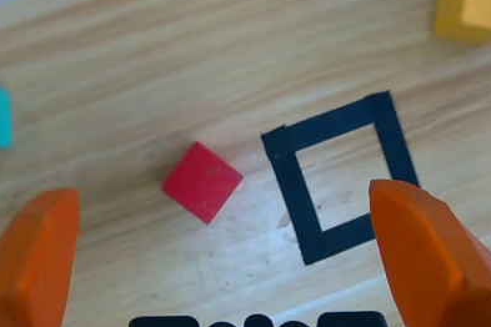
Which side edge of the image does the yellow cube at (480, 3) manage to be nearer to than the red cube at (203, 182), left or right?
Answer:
Right.
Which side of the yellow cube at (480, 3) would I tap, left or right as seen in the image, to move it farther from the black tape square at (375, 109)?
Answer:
Left.
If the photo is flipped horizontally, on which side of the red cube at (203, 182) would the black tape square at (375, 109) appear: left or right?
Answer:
Left.
